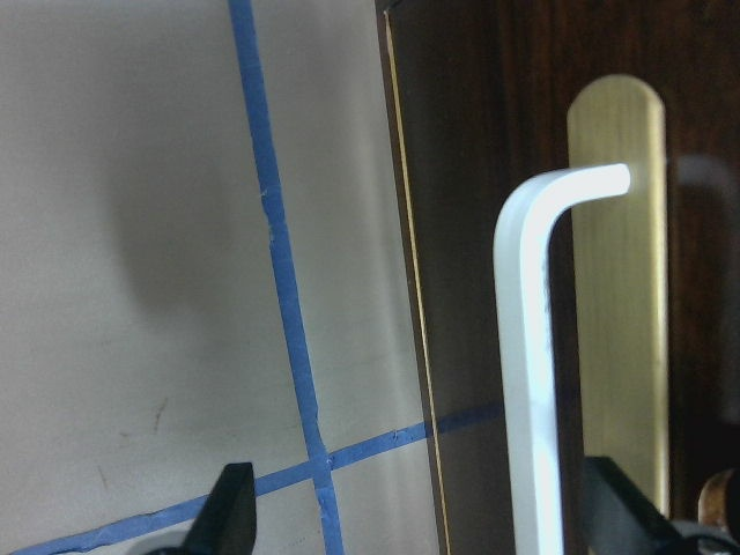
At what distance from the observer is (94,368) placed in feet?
0.793

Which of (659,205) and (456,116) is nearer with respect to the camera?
(659,205)

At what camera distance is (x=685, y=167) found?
4.68 inches

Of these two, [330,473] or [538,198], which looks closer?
[538,198]

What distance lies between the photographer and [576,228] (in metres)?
0.147

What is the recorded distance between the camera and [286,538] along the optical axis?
287 millimetres

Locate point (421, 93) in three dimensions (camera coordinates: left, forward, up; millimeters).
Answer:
(-21, 235, 82)

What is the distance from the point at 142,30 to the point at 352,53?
94 mm

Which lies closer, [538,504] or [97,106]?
[538,504]

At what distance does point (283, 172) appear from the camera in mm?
258

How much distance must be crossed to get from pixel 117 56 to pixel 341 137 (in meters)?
0.103

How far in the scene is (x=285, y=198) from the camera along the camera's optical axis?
0.260 meters

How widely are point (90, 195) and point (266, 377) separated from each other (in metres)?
0.116

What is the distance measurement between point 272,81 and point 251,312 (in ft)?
0.361

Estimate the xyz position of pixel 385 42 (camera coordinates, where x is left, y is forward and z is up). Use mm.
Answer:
(-6, 260, 115)

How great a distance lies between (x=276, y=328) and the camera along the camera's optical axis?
0.268 m

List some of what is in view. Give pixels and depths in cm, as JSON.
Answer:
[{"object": "drawer", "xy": [486, 174], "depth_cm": 19.8}]

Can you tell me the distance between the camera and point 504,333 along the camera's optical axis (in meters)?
0.133
